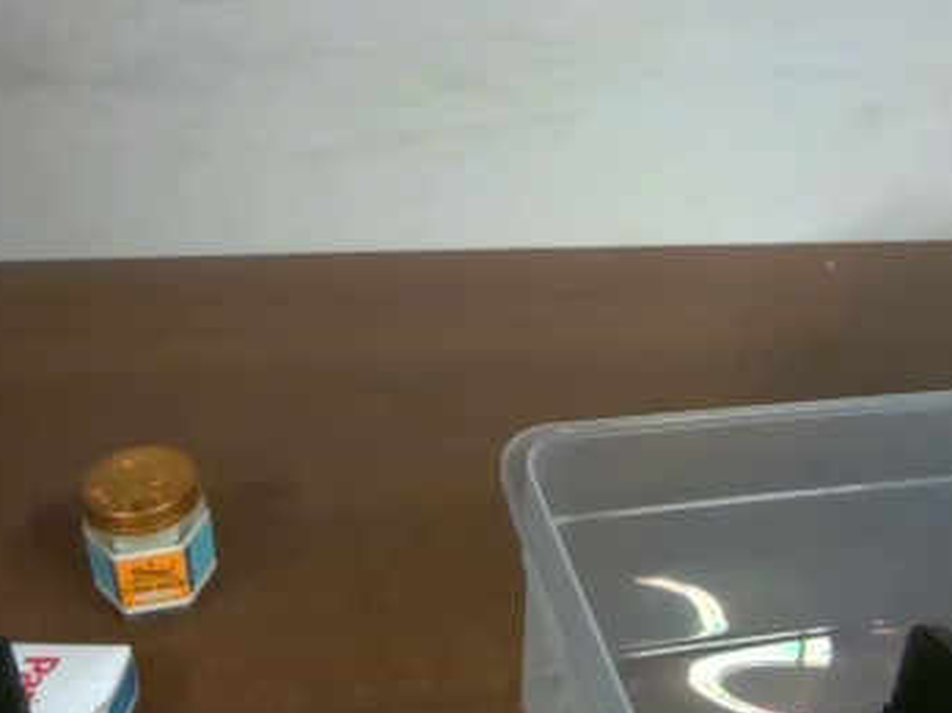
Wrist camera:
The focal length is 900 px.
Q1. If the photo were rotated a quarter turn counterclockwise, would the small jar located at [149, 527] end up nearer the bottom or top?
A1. bottom

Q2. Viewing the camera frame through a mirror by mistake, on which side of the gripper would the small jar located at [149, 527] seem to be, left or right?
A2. right

